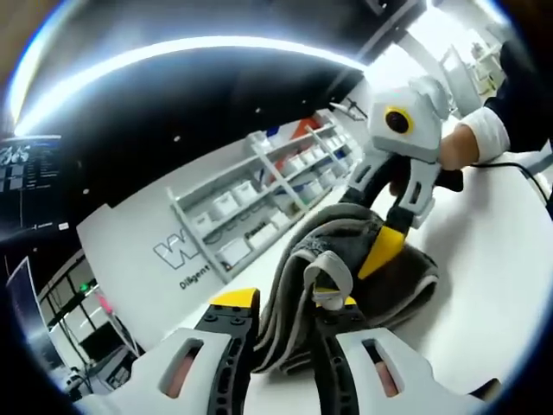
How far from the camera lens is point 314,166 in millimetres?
4157

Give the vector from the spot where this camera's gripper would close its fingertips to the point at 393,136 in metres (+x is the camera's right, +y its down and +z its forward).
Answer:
(0.112, -0.119, 0.019)

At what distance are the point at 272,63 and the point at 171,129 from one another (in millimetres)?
1894

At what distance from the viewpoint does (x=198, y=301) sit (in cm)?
217.5

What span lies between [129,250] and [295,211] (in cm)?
295.0

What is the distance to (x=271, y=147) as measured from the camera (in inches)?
121.07

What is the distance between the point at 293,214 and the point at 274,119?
7.226 ft

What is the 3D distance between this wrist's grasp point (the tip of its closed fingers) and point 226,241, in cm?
276.9

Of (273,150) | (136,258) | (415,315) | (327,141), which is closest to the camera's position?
(415,315)

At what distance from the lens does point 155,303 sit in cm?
185.2

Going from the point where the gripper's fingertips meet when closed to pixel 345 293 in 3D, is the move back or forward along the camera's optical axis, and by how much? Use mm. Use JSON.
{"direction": "back", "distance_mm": 33}

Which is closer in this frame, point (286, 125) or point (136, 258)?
point (136, 258)

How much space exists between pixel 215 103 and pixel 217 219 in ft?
5.650

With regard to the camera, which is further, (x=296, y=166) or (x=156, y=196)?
(x=296, y=166)

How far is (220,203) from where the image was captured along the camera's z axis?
220.6 centimetres

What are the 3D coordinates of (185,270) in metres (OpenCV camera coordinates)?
(-1.351, 0.898, 2.273)

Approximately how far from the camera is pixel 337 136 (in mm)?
4131

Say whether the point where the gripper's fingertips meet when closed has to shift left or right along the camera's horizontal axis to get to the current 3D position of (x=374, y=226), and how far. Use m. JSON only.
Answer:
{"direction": "right", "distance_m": 0.085}

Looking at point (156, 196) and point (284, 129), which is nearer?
point (156, 196)

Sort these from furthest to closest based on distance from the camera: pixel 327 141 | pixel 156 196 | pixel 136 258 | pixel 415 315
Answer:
pixel 327 141, pixel 156 196, pixel 136 258, pixel 415 315

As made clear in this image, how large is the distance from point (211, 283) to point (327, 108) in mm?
5658

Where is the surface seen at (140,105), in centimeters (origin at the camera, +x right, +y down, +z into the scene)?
(-162.0, -117.9, 142.1)

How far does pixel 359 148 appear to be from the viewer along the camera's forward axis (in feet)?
15.236

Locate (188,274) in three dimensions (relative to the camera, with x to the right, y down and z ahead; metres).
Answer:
(-1.298, 0.957, 2.269)

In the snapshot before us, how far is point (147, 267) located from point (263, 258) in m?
2.126

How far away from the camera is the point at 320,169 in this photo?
166.88 inches

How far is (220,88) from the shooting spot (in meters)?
2.149
